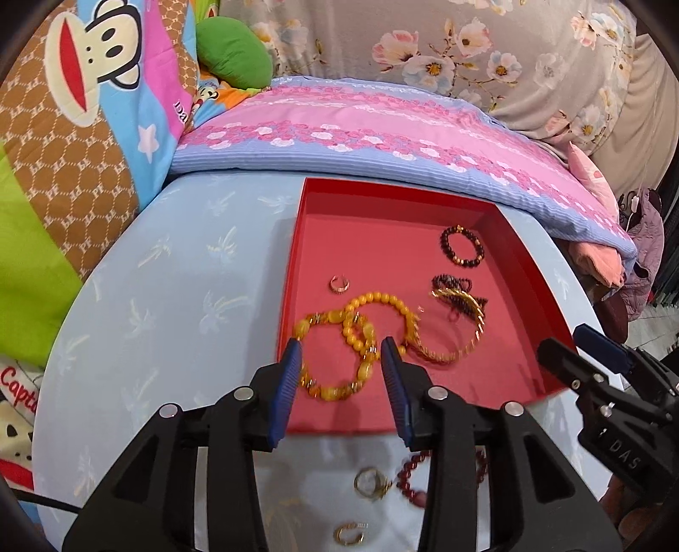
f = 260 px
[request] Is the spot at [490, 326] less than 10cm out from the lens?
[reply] Nope
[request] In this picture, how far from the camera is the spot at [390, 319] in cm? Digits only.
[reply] 21.4
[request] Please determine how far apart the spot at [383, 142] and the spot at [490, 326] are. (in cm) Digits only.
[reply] 34.9
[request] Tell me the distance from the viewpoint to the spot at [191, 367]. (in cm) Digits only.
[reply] 16.8
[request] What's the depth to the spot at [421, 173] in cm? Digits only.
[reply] 36.0
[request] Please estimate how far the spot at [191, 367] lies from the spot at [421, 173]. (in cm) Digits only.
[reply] 37.8
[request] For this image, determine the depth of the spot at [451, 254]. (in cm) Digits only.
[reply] 27.0
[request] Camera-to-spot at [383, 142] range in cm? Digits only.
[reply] 41.2
